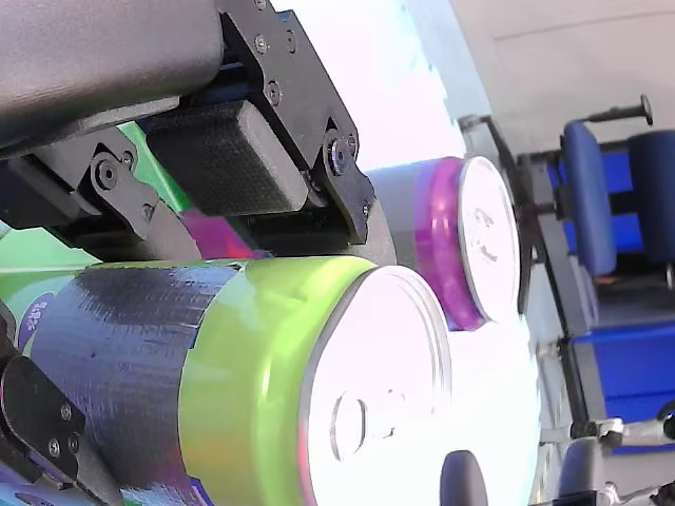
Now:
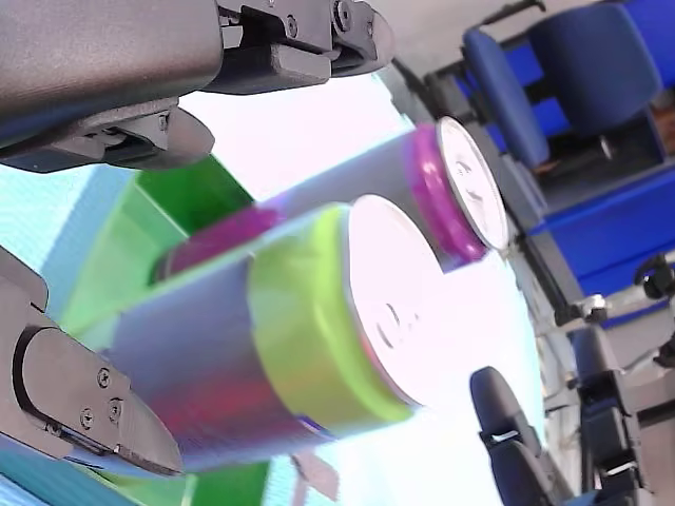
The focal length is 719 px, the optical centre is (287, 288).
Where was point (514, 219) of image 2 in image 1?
[563, 321]
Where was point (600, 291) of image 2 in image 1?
[622, 416]
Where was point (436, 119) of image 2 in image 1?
[516, 201]
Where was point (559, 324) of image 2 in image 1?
[573, 436]
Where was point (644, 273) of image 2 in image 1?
[669, 411]
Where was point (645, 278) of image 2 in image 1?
[668, 416]
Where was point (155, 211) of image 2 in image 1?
[150, 177]
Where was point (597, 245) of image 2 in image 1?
[634, 370]
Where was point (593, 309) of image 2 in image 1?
[609, 431]
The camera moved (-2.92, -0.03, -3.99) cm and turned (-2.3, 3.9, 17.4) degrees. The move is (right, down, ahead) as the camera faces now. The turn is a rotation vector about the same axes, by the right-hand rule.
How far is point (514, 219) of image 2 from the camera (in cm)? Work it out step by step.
Same point in image 1: (563, 321)
Lens distortion: too large to triangulate
Depth ~ 303.4 cm
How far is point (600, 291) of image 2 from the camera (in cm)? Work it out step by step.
Same point in image 1: (622, 416)
Lens distortion: too large to triangulate
Depth ~ 334.2 cm
